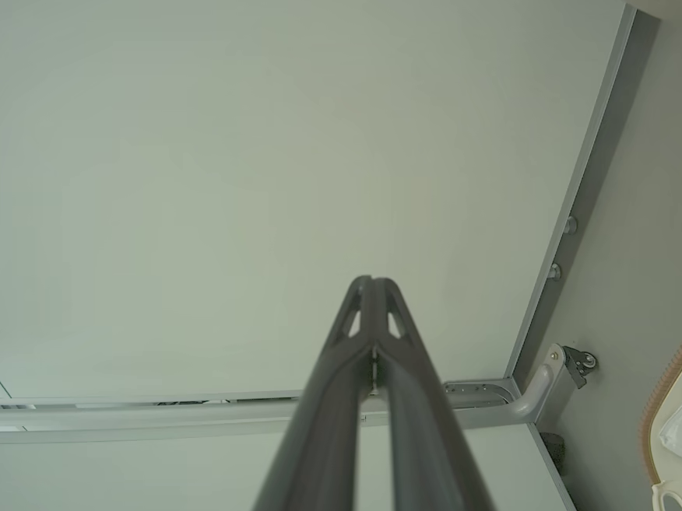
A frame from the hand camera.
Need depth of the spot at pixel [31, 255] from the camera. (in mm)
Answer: 669 millimetres
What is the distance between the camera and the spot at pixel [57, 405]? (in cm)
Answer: 85 centimetres
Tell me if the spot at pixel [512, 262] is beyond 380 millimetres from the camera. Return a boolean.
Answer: True
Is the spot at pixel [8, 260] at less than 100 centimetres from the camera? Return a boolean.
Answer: True
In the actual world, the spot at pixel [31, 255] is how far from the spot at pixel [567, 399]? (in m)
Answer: 1.06 metres
